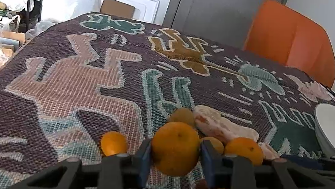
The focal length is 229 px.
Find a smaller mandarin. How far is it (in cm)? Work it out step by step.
Location: (113, 143)
Endpoints: (99, 145), (127, 141)
Span in pixels = sqrt((127 - 99)^2 + (145 - 141)^2) = 28 px
Physical span ≈ 2.4 cm
Depth = focal length * physical span / span in pixels = 229 * 2.4 / 28 = 19.6 cm
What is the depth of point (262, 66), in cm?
51.4
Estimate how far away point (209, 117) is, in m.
0.259
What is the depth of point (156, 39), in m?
0.431
